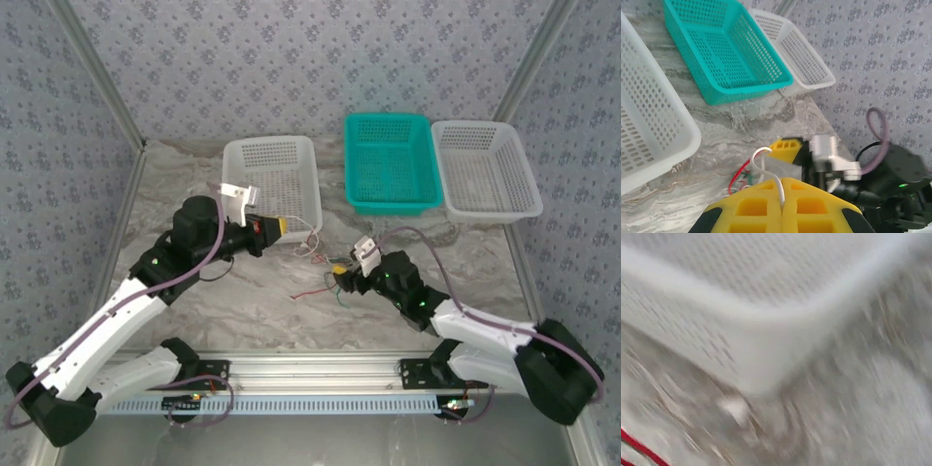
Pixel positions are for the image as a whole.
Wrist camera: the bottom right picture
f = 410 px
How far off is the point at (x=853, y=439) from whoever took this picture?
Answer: 26 centimeters
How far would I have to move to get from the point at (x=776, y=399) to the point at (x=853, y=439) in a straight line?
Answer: 6 centimeters
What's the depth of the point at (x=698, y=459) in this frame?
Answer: 24 centimeters
